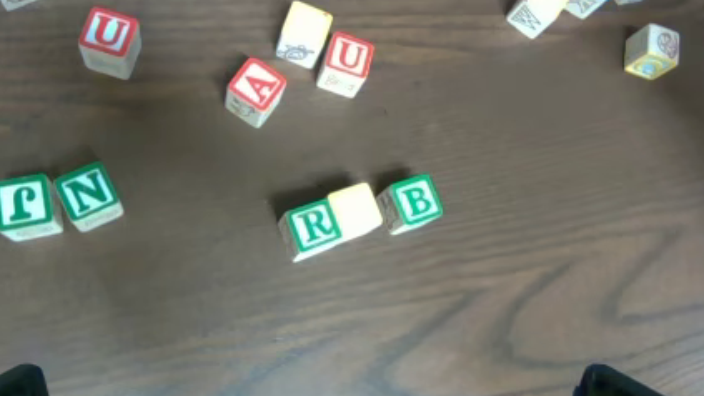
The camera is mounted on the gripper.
**the depth at point 416,292? Answer in cm.**
The picture puts point 416,292 at a depth of 38.1 cm.

**Where along the depth axis is point 44,153, counting from the camera? Answer in cm.**
In this image, the depth of point 44,153 is roughly 33.1 cm.

**Need to know how much deeper point 673,265 is than point 97,297. Answer in cm.**
Behind point 97,297, at a greater camera distance, sits point 673,265, by 13.1 cm.

**Point 177,115 or point 674,115, farther from camera?**
Between point 177,115 and point 674,115, the object deeper in the scene is point 674,115.

**For the log: distance between point 44,153 and point 416,292? Answer in cm.**
The real-world distance between point 44,153 and point 416,292 is approximately 26.4 cm.

**Give me the range from the camera to point 598,133. Answer in cm.**
The camera is separated from point 598,133 by 46.3 cm.

**How far do you reckon point 177,115 is from point 97,297? Answer in cm.**
The vector from point 177,115 to point 97,297 has a length of 13.1 cm.

